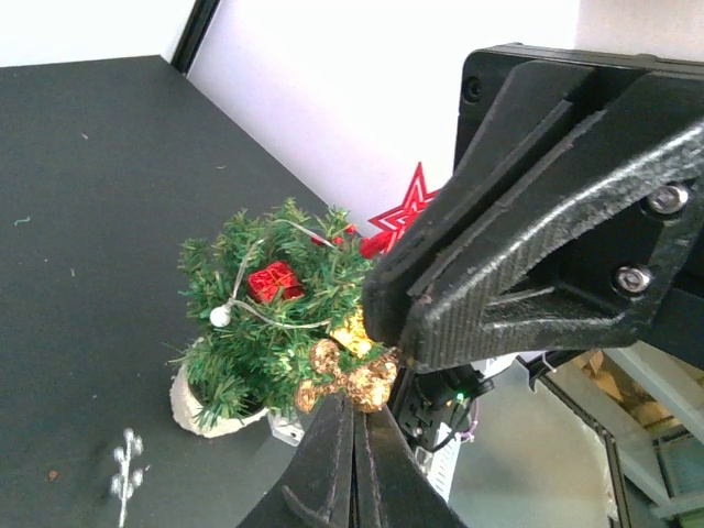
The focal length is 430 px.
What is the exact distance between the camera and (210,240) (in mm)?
640

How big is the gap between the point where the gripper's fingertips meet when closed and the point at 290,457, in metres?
0.460

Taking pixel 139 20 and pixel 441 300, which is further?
pixel 139 20

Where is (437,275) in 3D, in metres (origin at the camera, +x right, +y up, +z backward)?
(0.015, -0.001, -0.078)

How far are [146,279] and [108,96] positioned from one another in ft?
1.183

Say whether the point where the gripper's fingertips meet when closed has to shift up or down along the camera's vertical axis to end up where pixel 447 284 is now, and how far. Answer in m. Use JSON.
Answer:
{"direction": "up", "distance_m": 0.030}

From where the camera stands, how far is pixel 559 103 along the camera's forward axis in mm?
92

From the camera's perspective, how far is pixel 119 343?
1.534ft

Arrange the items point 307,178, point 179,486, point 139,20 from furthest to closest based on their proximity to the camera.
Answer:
point 307,178 > point 139,20 > point 179,486

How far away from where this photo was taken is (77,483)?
1.224 feet

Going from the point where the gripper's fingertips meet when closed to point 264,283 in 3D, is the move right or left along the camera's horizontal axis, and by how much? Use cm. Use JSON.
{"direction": "left", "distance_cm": 6.9}

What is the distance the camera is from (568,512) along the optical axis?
0.755 metres

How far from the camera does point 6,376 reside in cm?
38.9

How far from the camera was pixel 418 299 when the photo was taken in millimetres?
77

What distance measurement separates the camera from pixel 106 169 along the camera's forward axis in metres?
0.601

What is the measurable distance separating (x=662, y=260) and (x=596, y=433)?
3.588ft

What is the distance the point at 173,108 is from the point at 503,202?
828 mm

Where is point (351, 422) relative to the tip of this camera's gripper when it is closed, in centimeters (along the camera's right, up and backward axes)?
(-0.1, 0.5, 1.9)

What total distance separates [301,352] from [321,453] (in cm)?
25.4

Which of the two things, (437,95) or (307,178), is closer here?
(437,95)

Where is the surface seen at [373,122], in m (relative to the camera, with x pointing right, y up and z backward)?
(0.039, 0.285, -0.849)

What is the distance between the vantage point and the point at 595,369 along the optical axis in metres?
2.945

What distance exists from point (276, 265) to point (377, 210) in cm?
61.3

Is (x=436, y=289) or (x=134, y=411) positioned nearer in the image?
(x=436, y=289)

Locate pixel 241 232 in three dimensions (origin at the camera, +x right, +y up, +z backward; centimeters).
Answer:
(-9.2, 2.9, -35.4)

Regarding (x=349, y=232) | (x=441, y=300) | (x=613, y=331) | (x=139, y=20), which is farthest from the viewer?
(x=139, y=20)

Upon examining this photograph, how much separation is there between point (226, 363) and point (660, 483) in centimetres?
310.6
